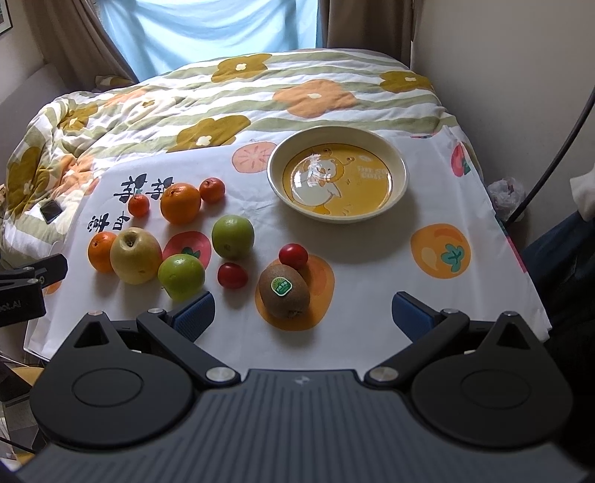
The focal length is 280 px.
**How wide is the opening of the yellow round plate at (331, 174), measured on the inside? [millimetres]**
Roughly 191 mm

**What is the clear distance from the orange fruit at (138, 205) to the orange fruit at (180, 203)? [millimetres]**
Roughly 51 mm

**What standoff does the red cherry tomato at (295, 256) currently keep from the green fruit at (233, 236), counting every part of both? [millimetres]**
Roughly 33 mm

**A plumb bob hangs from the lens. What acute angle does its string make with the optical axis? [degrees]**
Roughly 33 degrees

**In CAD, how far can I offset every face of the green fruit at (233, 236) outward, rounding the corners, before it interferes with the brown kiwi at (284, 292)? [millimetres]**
Roughly 38 mm

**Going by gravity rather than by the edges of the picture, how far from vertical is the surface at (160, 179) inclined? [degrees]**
Roughly 90 degrees

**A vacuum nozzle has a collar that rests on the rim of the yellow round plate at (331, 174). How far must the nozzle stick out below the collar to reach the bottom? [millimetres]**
Roughly 29 mm

